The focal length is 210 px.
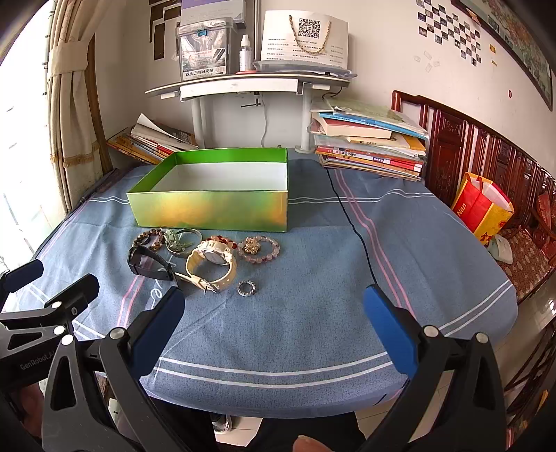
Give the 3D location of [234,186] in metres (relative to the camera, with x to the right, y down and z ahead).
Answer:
(-0.089, -0.087, 0.459)

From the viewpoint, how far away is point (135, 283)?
24.7 cm

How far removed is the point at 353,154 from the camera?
20.08 inches

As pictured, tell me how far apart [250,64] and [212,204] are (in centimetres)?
42.3

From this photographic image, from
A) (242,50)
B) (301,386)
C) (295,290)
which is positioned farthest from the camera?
(242,50)

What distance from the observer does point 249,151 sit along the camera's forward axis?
1.501 feet

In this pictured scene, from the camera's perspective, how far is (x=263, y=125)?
675mm

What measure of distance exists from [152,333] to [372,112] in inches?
22.77

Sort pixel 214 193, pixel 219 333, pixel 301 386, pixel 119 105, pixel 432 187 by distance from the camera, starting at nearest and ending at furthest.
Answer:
pixel 301 386 < pixel 219 333 < pixel 214 193 < pixel 119 105 < pixel 432 187

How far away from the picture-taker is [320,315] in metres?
0.22

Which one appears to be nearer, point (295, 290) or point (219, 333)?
point (219, 333)

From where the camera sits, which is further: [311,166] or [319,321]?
[311,166]

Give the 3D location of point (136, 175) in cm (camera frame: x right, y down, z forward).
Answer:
(-41.8, -15.2, 53.3)

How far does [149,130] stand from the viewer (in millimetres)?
496

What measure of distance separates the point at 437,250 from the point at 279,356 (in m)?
0.32

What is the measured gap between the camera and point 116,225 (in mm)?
347

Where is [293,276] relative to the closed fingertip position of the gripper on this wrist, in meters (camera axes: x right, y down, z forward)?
(0.023, 0.028, 0.141)

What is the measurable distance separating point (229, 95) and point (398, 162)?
21.95 inches

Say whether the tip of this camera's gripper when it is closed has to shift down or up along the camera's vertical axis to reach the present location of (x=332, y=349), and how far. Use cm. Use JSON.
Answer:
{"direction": "down", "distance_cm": 9.2}

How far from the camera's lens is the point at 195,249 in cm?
26.7

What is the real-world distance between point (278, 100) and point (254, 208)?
19.42 inches

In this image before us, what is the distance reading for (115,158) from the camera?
55.1 cm

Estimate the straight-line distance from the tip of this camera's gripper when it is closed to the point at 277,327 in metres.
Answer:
0.11

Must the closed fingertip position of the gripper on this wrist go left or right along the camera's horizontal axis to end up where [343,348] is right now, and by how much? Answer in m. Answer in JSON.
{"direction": "right", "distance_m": 0.071}

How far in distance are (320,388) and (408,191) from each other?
18.88 inches

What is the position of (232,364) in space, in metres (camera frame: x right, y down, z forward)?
(-0.042, 0.137, 0.177)
